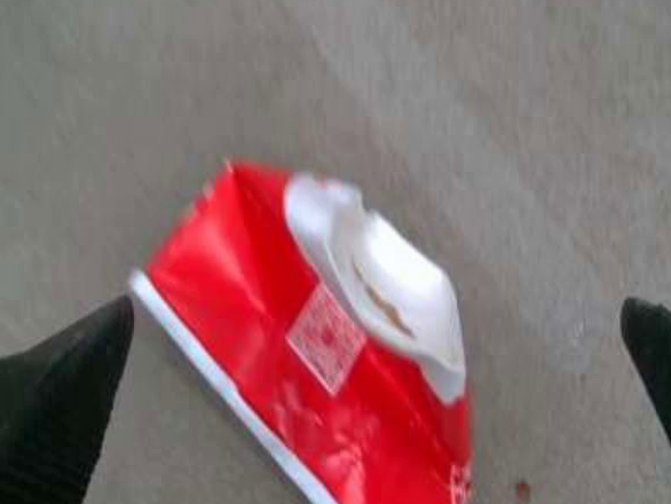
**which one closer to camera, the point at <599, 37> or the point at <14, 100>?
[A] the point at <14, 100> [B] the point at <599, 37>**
[A] the point at <14, 100>

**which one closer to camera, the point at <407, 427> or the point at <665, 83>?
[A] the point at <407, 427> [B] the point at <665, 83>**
[A] the point at <407, 427>

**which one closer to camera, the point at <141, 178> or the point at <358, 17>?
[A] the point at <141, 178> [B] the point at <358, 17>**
[A] the point at <141, 178>

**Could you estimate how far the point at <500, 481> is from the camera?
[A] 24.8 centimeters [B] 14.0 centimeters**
[A] 24.8 centimeters

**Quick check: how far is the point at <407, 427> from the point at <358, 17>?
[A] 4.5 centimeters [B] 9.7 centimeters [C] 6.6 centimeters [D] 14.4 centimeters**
[D] 14.4 centimeters

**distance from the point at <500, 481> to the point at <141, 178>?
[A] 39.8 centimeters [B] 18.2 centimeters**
[B] 18.2 centimeters

